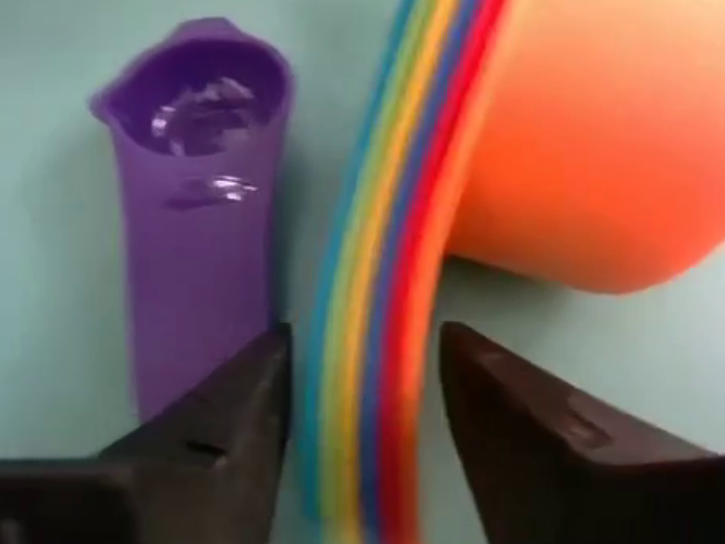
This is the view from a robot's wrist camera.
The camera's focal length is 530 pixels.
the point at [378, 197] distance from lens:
8.0 centimeters.
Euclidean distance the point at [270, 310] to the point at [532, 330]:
5.9 centimeters.
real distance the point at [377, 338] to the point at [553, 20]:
5.2 centimeters.
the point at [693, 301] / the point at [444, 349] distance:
6.4 centimeters.
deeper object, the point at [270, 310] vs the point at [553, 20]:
The point at [270, 310].
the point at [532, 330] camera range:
12.0 centimeters.
